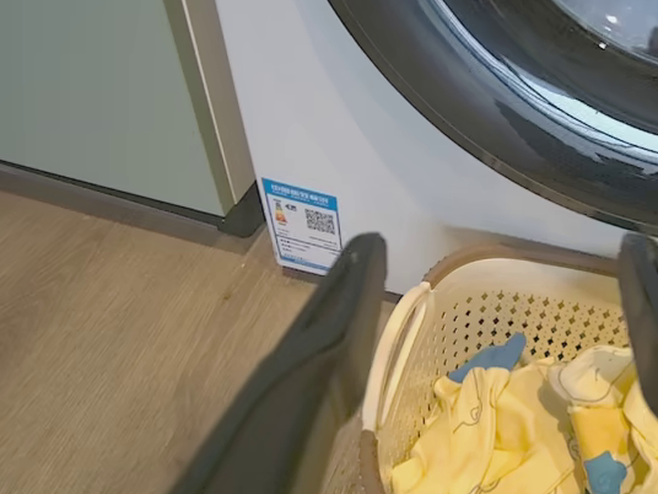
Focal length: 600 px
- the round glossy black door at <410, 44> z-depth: 0.339 meters.
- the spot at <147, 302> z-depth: 0.670 meters.
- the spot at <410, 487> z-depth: 0.431 meters.
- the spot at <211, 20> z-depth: 0.441 meters.
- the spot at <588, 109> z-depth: 0.324 meters.
